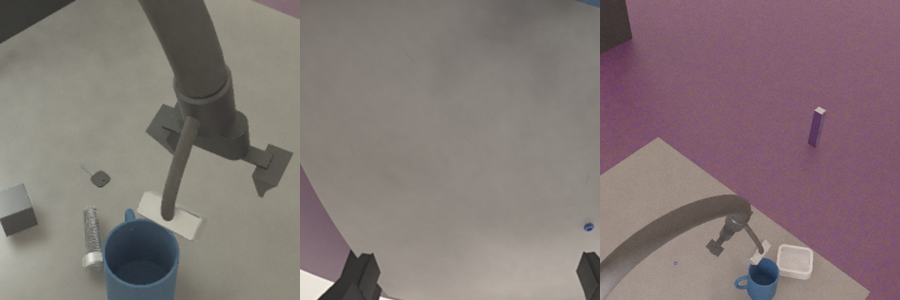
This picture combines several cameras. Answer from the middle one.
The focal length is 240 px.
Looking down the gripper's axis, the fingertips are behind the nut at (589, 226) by 10.0 cm.
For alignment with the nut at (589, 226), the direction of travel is right.
